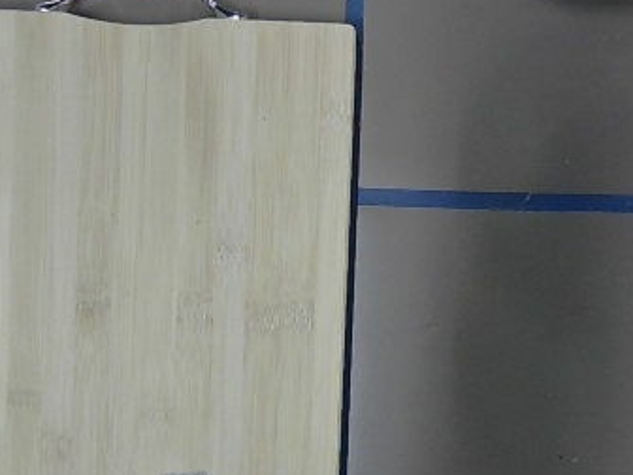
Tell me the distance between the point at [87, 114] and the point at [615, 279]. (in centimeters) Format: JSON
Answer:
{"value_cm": 31.0}
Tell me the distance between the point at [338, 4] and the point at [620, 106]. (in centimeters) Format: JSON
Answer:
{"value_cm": 16.7}
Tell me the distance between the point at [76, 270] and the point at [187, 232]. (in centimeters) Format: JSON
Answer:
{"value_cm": 6.7}
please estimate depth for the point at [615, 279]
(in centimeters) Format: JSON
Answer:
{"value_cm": 48.3}
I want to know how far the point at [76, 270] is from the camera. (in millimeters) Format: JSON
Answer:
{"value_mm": 504}
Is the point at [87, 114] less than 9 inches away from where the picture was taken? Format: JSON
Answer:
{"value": false}
